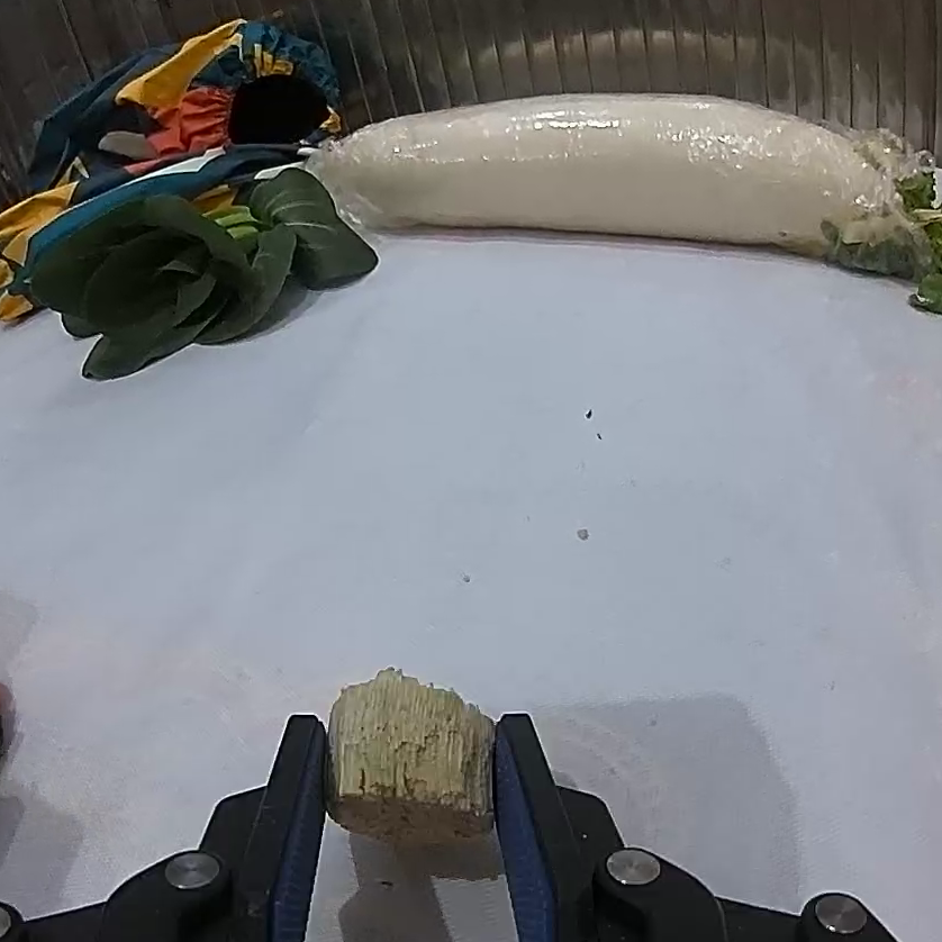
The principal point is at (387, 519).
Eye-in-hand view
What are the camera-frame x, y, z coordinates of the larger beige chunk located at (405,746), in mm? The axes are x right, y forward, z up.

1, 109, -29

